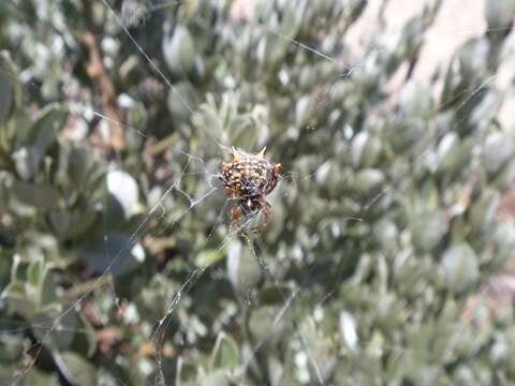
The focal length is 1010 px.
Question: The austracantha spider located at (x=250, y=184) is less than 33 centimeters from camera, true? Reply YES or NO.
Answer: YES

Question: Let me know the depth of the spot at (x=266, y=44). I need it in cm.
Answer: 17.4 centimeters

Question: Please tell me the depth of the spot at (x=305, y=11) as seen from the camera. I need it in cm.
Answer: 17.6 centimeters

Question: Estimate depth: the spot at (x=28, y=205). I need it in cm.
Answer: 15.3 centimeters

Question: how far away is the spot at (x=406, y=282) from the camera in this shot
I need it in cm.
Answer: 16.3 centimeters

